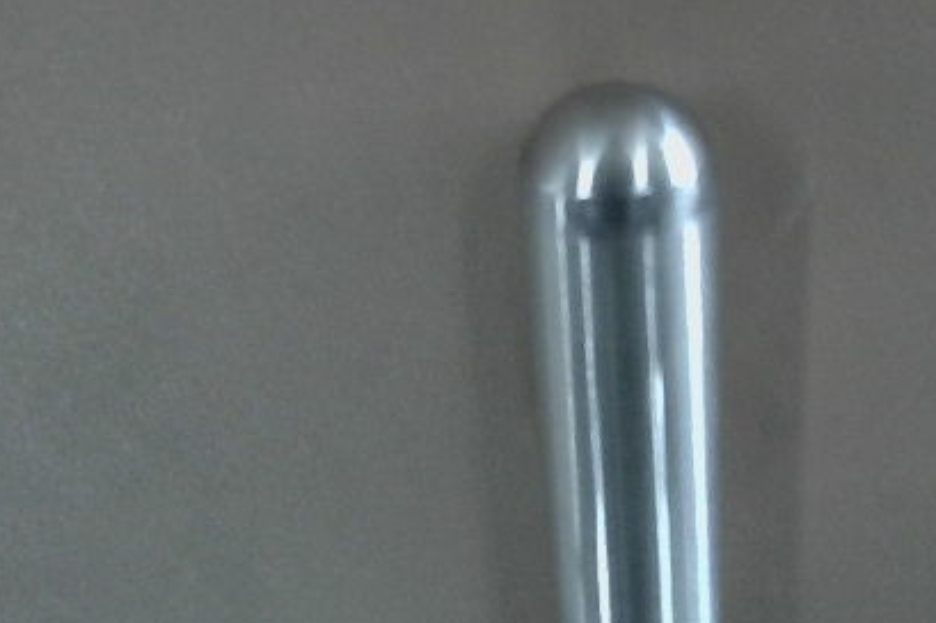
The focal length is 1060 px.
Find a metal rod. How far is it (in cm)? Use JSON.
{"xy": [619, 182], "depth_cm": 13.8}
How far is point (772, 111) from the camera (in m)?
0.139
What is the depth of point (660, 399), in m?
0.151
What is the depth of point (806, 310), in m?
0.154
